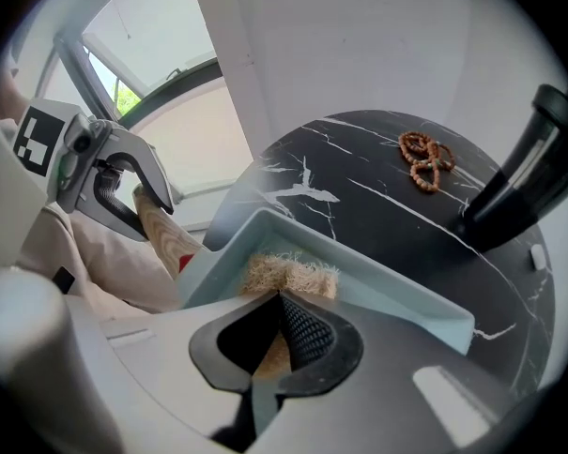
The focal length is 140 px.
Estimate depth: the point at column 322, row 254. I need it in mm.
About 120 mm.
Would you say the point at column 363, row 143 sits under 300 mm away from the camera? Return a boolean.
True
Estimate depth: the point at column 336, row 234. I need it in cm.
About 13.7 cm.
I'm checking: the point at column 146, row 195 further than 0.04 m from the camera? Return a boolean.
True
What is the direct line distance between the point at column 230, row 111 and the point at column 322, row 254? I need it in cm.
About 91.0 cm.
